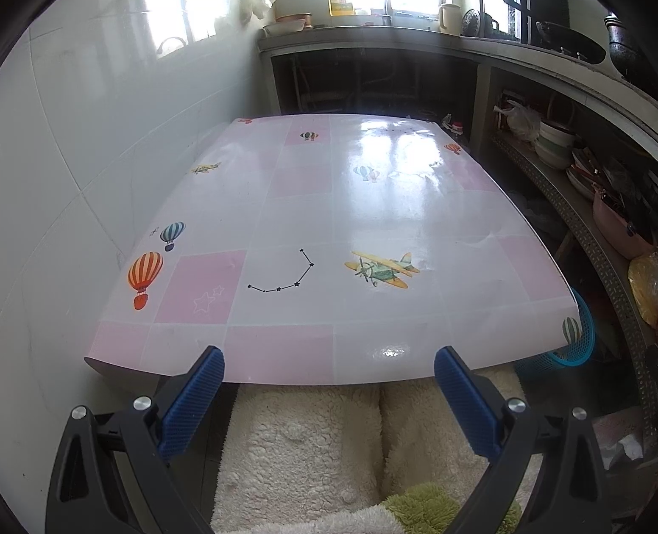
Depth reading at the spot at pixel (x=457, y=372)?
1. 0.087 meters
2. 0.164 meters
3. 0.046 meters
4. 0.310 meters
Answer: 1. 0.087 meters
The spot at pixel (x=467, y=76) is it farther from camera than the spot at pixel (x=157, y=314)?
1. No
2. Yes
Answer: 2. Yes
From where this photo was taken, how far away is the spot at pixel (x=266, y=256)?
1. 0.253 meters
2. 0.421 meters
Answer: 1. 0.253 meters
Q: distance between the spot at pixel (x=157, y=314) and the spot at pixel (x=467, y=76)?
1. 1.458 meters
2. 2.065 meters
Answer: 1. 1.458 meters
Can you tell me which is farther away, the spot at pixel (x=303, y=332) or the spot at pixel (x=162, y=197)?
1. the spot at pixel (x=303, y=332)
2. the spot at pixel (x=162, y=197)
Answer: 2. the spot at pixel (x=162, y=197)
